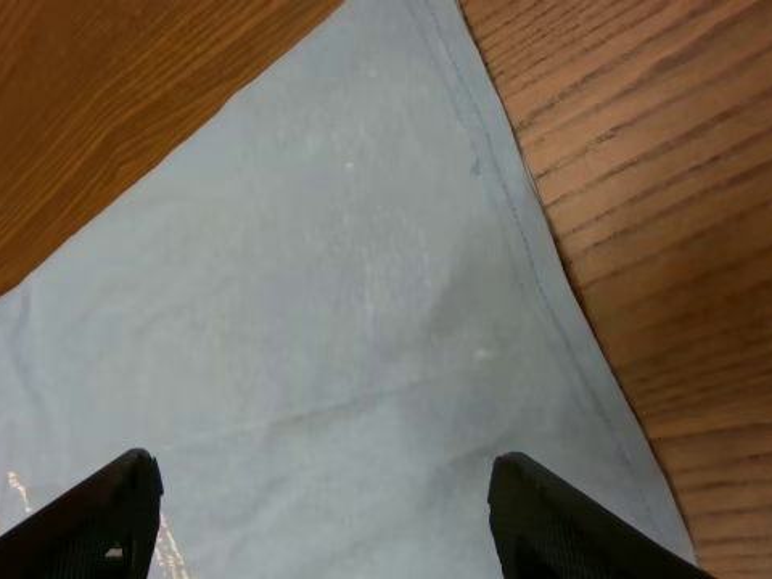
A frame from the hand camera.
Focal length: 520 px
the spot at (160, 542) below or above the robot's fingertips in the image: below
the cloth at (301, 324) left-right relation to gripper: left
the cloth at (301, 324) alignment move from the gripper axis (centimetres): left: 1.1 / down: 4.3
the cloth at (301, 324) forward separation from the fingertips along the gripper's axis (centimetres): 13.8
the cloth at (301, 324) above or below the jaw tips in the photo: above
